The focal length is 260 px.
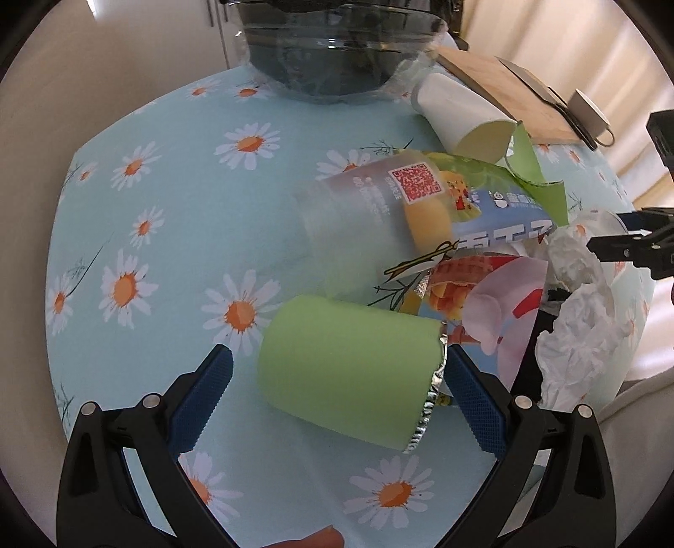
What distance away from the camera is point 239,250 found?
0.164 m

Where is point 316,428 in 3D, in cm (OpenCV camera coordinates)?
(-1.1, 9.0, 13.2)

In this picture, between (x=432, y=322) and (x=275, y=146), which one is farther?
(x=275, y=146)

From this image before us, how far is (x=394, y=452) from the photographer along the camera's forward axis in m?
0.128

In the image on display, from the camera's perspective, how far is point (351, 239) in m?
0.110

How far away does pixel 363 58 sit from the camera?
16.2 centimetres

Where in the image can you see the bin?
(337, 47)

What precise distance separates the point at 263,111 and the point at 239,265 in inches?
6.55

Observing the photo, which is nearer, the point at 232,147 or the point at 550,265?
the point at 550,265

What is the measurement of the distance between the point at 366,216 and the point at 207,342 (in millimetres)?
120

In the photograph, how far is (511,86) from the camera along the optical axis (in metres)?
0.274

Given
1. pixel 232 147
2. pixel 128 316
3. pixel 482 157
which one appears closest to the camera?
pixel 128 316

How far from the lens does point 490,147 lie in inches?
6.57

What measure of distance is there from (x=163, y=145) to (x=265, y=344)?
0.233 m

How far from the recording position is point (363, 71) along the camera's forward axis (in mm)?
177

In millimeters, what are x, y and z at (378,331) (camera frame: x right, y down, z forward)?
(18, 24, 109)

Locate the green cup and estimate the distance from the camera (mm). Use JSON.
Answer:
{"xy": [350, 371], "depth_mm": 100}

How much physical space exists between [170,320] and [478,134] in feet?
0.855

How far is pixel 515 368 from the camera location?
0.109 metres
